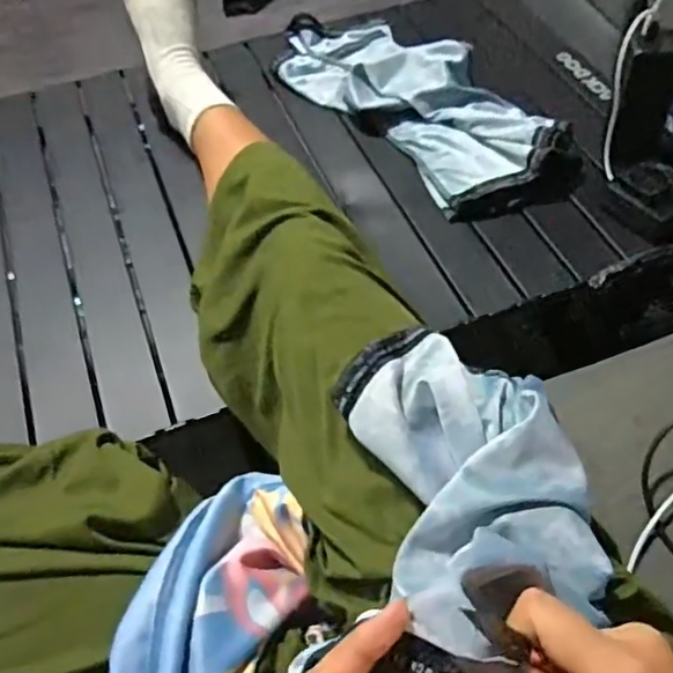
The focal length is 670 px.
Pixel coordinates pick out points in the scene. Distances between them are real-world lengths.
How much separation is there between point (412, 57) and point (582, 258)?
326 millimetres

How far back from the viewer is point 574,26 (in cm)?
148.7

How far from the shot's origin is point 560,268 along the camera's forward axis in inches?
26.10

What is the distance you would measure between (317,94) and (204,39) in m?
1.24

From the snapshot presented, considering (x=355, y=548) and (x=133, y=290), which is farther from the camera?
(x=133, y=290)

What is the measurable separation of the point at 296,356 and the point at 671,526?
1.107 ft

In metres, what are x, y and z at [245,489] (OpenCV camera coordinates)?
(-0.074, 0.127, 0.549)

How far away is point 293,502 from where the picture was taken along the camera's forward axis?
0.50 m

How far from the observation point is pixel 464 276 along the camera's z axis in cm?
67.1

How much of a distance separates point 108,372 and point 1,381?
0.321ft

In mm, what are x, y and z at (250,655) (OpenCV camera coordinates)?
(-53, 199, 408)

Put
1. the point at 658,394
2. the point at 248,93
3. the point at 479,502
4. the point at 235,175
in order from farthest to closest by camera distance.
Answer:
the point at 248,93 → the point at 235,175 → the point at 658,394 → the point at 479,502

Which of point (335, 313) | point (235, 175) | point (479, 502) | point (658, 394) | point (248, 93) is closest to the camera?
point (479, 502)

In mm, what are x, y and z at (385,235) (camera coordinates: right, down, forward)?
(54, -108, 722)

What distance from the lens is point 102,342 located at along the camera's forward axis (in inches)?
25.56

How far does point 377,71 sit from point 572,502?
1.962 feet

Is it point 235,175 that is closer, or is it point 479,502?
point 479,502

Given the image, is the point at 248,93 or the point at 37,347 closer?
the point at 37,347

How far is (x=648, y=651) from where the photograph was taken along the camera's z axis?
23.2 centimetres

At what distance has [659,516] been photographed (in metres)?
0.53

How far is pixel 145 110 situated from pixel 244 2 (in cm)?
124.6

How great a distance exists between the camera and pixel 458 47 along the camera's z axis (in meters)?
0.78

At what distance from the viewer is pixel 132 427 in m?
0.58
